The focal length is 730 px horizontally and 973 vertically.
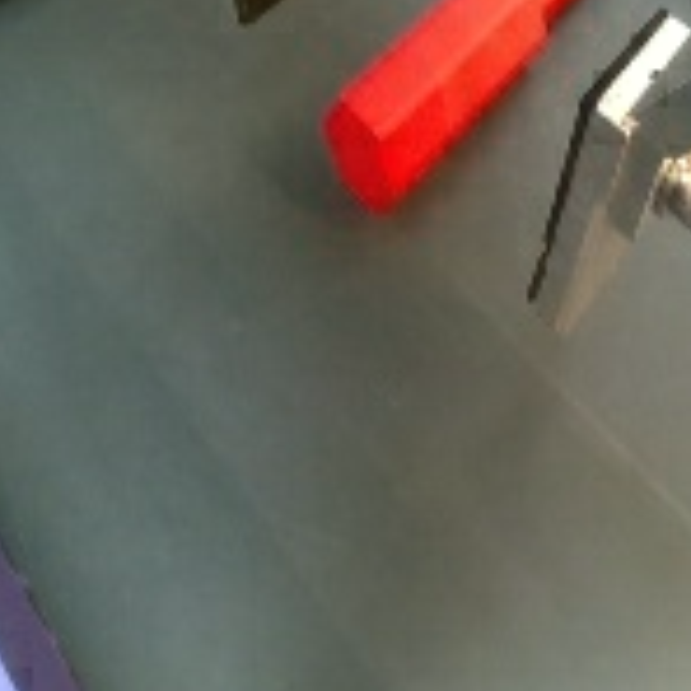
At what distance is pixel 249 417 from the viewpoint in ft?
0.478

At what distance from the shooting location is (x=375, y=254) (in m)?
0.161

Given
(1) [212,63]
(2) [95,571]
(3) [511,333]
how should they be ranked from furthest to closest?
1. (1) [212,63]
2. (3) [511,333]
3. (2) [95,571]

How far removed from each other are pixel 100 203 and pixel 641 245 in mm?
123

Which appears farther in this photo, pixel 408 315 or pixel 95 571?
pixel 408 315

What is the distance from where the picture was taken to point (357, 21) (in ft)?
0.620

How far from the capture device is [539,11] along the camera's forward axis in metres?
0.170

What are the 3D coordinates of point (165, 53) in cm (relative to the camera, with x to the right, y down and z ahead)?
(-4.6, -5.6, 18.3)

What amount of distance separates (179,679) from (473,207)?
9.6cm

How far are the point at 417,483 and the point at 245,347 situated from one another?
0.134 feet

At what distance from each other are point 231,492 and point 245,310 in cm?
3.0

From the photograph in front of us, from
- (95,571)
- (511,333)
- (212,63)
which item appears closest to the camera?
(95,571)

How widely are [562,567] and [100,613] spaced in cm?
8.3

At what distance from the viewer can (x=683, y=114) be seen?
0.099m

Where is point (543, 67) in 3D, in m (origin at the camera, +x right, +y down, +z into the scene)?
(0.051, -0.054, 0.184)

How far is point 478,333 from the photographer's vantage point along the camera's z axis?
15.4 centimetres

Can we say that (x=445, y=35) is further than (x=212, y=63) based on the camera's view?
No

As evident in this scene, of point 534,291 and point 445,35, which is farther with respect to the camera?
point 445,35

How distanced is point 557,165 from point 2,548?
132 mm

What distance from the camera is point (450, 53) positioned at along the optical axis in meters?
0.157

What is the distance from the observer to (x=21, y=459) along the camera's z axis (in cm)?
14.2

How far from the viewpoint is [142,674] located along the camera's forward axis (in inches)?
5.03

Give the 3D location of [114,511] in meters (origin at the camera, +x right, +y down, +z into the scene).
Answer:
(-0.043, 0.023, 0.138)
